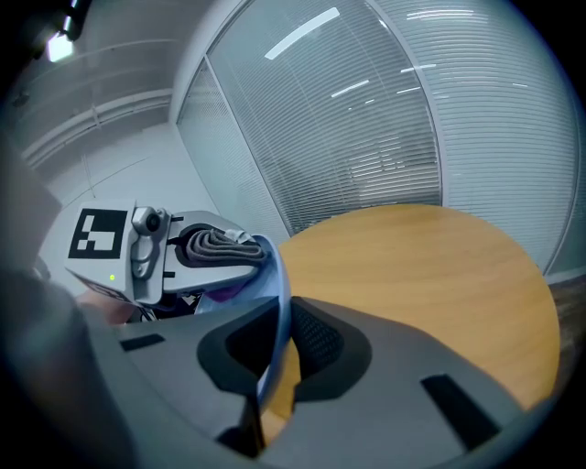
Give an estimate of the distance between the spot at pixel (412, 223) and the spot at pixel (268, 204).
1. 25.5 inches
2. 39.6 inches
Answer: 2
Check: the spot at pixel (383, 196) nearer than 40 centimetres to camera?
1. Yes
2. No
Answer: 2
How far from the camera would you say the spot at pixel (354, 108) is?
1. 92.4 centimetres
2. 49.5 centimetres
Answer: 2
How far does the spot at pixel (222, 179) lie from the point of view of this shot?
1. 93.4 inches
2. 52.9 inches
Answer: 2
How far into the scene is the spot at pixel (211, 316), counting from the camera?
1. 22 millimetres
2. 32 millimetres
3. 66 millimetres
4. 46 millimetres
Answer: 3
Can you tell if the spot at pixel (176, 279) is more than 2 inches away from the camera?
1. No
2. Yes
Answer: 2
